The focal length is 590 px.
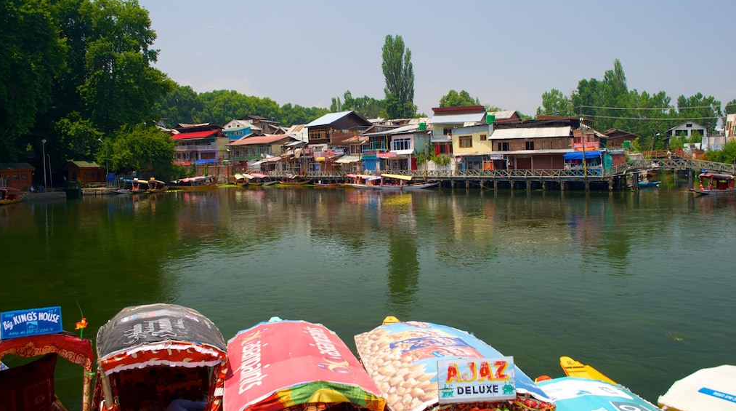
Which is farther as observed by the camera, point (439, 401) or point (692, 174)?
point (692, 174)

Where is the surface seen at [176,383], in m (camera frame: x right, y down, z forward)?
(-3.11, 2.88, 9.52)

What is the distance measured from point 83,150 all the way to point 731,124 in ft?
251

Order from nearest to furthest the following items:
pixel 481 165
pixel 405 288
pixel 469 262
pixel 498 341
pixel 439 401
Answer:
pixel 439 401 < pixel 498 341 < pixel 405 288 < pixel 469 262 < pixel 481 165

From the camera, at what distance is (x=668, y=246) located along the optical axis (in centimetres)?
2437

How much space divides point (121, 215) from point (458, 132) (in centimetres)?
3443

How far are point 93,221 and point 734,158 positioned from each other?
175 ft

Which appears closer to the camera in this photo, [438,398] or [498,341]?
[438,398]

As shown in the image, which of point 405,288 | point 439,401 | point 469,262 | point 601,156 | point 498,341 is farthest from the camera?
point 601,156

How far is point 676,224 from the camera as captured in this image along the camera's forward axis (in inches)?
1188

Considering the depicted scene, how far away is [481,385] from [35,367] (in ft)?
22.6

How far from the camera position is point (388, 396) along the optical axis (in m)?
8.27

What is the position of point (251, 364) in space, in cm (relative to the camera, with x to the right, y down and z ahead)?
(-167, 228, 843)

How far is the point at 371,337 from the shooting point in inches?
416

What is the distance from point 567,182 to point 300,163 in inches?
1367

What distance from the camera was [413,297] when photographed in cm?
1731

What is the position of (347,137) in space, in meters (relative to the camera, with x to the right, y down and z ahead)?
(-2.58, -8.65, 74.38)

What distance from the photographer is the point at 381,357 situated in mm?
9446

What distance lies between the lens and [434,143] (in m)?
64.0

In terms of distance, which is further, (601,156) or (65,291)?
(601,156)

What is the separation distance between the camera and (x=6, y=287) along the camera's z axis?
62.8 ft

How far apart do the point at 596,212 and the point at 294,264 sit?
21.9 metres

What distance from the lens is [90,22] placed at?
187 feet
